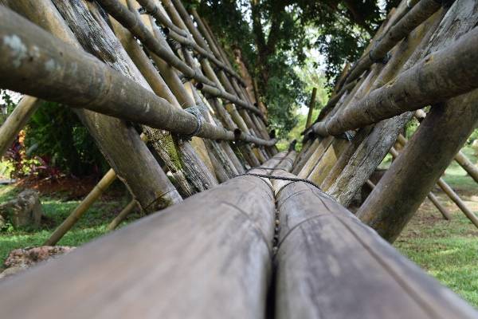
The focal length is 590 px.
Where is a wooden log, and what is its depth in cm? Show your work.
Pixel: (374, 139)
Edges: (338, 200), (444, 10)
Size in pixels = √((444 − 338)² + (200 − 10)²) = 218 px
Real size ≈ 111.8 cm
Depth = focal length × real size / size in pixels = 590 × 111.8 / 218 = 302.6 cm
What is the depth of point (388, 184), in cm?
277.1
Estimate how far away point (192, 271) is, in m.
1.95
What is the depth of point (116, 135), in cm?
270.3
